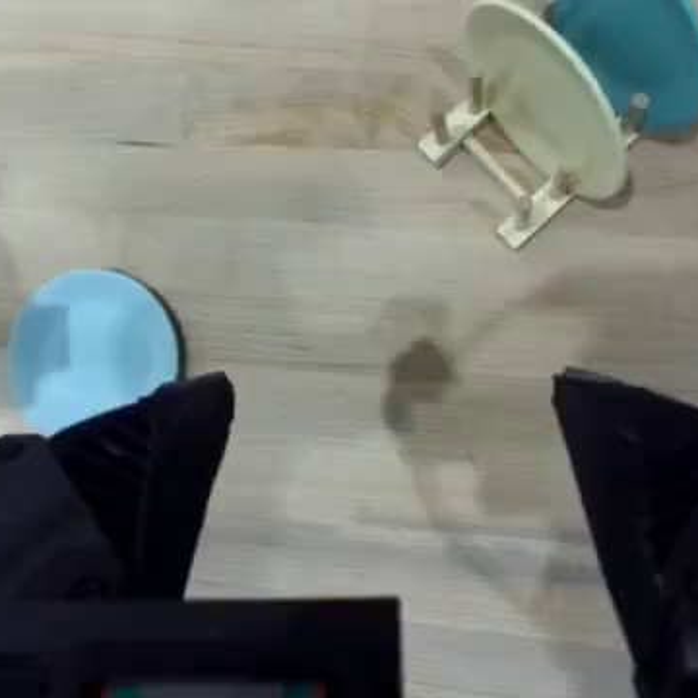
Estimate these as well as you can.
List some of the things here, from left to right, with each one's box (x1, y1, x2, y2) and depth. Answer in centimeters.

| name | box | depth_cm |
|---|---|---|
| light blue plate | [8, 270, 184, 436] | 45.3 |
| cream plate | [465, 0, 628, 200] | 34.4 |

